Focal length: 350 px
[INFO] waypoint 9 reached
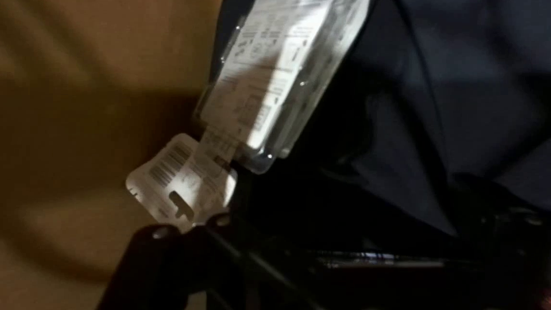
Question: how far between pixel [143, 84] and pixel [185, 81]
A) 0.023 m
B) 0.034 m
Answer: B

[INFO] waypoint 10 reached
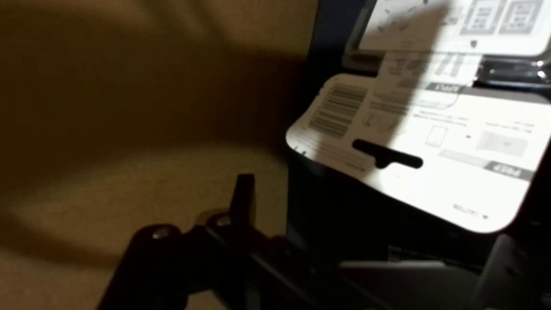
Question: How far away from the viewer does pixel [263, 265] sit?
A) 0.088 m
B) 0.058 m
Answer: A

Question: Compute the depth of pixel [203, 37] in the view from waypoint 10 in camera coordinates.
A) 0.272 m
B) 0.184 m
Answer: B

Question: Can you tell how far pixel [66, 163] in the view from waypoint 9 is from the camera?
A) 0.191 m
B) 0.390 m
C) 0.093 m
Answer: A

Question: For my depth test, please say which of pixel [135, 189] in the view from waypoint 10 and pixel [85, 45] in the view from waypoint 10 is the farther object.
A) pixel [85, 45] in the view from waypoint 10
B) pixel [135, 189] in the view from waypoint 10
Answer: B

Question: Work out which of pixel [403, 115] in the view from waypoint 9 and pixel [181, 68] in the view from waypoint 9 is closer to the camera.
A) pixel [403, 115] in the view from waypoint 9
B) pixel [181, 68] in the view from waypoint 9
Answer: A

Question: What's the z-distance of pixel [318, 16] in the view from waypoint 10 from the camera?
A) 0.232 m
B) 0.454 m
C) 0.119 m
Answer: A

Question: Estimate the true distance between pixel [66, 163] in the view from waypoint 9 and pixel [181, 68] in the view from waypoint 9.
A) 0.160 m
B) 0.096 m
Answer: B

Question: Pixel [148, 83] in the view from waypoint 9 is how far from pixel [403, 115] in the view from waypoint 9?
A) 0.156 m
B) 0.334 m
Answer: A

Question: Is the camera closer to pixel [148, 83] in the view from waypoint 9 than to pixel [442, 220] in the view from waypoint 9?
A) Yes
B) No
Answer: B

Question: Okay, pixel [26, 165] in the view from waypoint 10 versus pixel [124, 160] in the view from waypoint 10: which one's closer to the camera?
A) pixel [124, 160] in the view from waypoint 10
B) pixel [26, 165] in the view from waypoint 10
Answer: B

